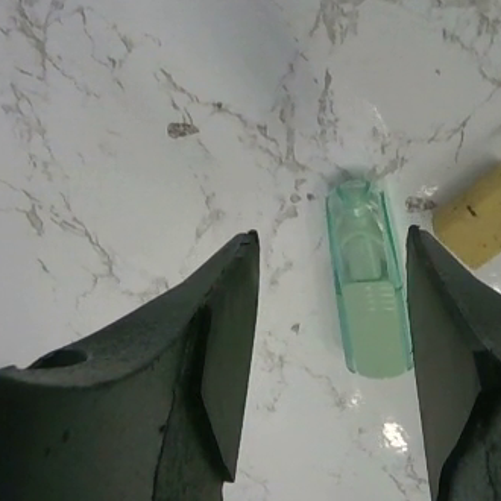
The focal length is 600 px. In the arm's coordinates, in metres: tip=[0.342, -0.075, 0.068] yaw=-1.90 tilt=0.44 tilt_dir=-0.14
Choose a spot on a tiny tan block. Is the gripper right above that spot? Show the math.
Tiny tan block: pixel (500, 208)
Spot straight below the gripper: (348, 150)
Offset right in the image ≈ 0.050 m
Offset up in the image ≈ -0.014 m
Image right, in the arm's axes = (cos(yaw), sin(yaw)) = (cos(-1.90), sin(-1.90)) = (-0.323, -0.946)
Image up, in the arm's axes = (-sin(yaw), cos(yaw)) = (0.946, -0.323)
Move = offset right · image right + offset up · image up = 0.050 · (-0.323, -0.946) + (-0.014) · (0.946, -0.323) = (-0.029, -0.043) m
Target = tip + move = (0.342, -0.075) + (-0.029, -0.043) = (0.313, -0.118) m
Length of the move = √((-0.029)² + (-0.043)²) = 0.052 m
Lined up (within 0.02 m)? 0.052 ≥ 0.02, so no
